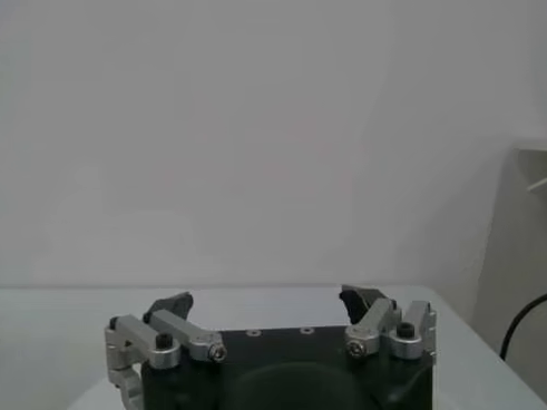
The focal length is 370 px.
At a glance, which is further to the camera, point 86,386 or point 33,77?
point 33,77

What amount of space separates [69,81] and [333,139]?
0.39m

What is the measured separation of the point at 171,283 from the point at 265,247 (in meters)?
0.17

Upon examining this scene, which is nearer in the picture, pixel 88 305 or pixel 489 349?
pixel 489 349

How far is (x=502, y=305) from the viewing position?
1.913 feet

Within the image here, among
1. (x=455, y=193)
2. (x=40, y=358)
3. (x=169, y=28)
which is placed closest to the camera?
(x=40, y=358)

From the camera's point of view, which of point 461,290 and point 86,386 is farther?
point 461,290

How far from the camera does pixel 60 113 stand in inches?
20.43

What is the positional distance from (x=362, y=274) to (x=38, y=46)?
58.4 cm

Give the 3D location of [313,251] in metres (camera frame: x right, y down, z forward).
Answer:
(0.061, 0.072, 0.574)

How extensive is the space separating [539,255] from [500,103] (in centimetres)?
22.6

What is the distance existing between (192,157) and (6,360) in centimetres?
34.1

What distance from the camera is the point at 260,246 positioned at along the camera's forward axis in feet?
1.88

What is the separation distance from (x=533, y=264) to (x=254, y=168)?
43.0 cm

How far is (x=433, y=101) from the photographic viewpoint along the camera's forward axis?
1.707ft

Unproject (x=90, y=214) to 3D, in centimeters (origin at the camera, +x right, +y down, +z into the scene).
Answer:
(-28.8, 1.5, 55.8)

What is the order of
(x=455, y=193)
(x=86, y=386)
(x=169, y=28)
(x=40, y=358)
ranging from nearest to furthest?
(x=86, y=386)
(x=40, y=358)
(x=169, y=28)
(x=455, y=193)

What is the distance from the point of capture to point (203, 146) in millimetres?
534

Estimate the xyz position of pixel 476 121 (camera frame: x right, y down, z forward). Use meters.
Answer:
(0.279, -0.115, 0.527)

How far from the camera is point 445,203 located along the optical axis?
21.87 inches

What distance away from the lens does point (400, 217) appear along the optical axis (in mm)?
561

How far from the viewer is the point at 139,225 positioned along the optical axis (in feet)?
1.85

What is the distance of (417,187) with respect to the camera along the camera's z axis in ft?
1.80
